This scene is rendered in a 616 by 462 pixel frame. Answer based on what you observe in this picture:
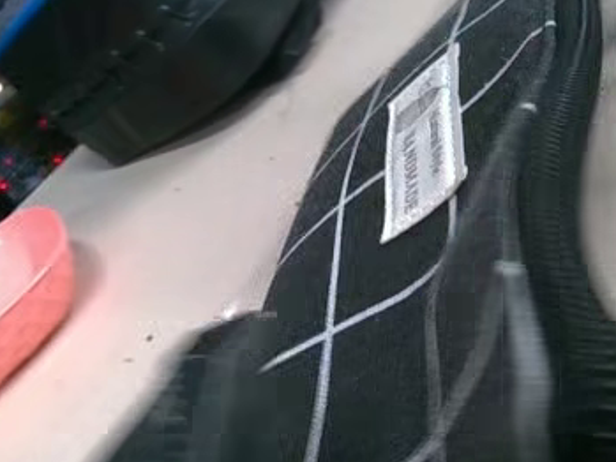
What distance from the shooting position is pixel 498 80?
0.166 metres

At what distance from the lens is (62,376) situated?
295mm

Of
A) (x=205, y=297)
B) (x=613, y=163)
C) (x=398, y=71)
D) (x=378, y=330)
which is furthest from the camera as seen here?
(x=205, y=297)

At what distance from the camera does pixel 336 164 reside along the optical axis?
0.232 meters

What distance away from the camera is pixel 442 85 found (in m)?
0.192

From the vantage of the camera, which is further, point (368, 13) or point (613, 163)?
point (368, 13)

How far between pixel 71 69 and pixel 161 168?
7.4 cm

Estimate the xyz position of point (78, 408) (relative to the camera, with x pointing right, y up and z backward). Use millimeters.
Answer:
(-85, -67, -264)

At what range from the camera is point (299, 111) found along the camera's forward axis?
1.204 feet

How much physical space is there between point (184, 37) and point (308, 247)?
22.1cm

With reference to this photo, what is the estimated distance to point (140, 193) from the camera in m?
0.426

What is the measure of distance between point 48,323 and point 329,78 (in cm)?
18.3

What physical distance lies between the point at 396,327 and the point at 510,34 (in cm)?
8.2

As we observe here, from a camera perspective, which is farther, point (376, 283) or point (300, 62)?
point (300, 62)

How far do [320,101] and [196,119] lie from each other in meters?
0.100

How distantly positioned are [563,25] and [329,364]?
0.292 ft

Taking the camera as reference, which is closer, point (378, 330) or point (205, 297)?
point (378, 330)

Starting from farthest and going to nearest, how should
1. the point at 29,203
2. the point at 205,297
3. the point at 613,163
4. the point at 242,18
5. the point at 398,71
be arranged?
1. the point at 29,203
2. the point at 242,18
3. the point at 205,297
4. the point at 398,71
5. the point at 613,163

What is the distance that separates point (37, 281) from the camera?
30.9cm

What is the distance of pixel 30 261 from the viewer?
40.3 centimetres

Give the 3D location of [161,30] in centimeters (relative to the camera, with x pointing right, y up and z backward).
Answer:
(-7.6, 10.4, -38.6)

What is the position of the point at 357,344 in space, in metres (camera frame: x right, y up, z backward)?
(0.010, -0.023, -0.144)

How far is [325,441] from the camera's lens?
0.411 feet
